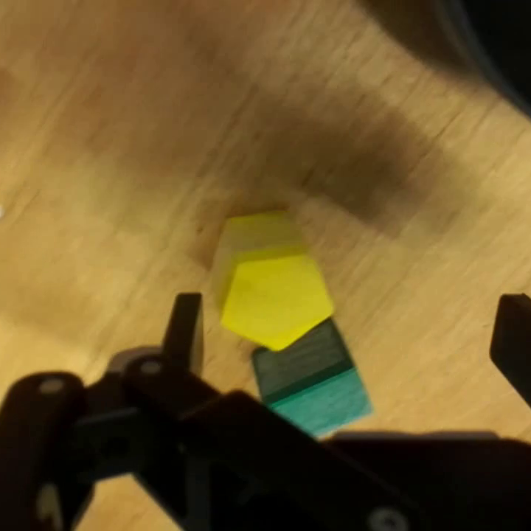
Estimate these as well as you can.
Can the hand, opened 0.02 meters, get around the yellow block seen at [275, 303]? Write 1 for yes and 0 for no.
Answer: 0
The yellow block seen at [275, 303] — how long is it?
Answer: 0.051 meters.
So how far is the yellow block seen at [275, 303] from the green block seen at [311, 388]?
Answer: 0.046 meters.
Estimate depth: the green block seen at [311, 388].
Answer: 0.210 meters.
